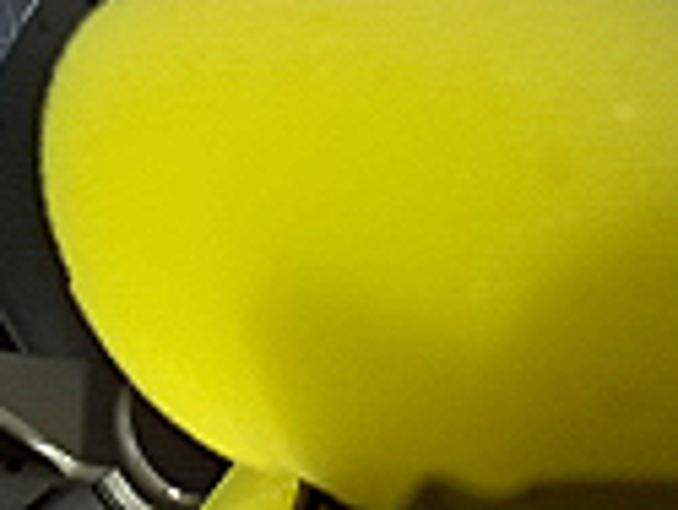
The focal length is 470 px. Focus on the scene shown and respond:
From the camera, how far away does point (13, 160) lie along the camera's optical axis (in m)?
0.41

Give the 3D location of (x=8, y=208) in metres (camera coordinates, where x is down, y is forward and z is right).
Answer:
(-0.044, 0.419, -0.315)

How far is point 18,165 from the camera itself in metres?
0.40

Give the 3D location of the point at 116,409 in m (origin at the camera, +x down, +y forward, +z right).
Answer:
(0.100, 0.289, -0.143)

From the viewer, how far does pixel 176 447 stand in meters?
0.29

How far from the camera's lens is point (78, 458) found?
0.888 ft

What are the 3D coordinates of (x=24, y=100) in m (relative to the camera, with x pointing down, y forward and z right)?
(-0.116, 0.331, -0.235)

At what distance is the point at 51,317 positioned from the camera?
403mm

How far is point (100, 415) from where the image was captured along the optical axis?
0.29 metres

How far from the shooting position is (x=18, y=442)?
0.27 meters

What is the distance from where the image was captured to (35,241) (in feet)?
1.35

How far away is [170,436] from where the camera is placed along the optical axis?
28.8 cm
